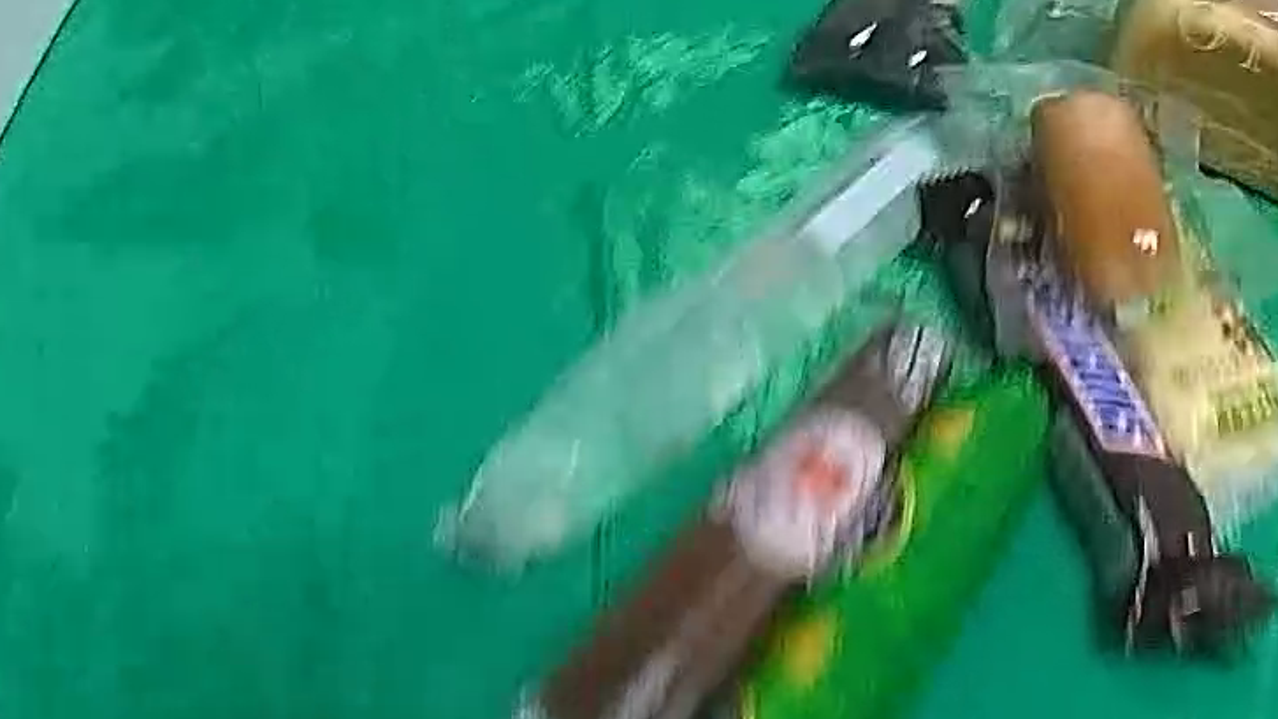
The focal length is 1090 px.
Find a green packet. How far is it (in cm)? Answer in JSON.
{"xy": [869, 649], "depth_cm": 15.2}
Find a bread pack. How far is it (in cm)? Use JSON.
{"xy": [1238, 51], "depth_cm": 21.7}
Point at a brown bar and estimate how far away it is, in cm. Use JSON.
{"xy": [746, 561], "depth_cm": 16.3}
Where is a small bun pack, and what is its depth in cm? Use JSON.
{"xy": [1115, 210], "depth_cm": 19.0}
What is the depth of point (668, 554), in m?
0.167
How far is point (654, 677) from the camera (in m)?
0.155
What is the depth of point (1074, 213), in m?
0.193
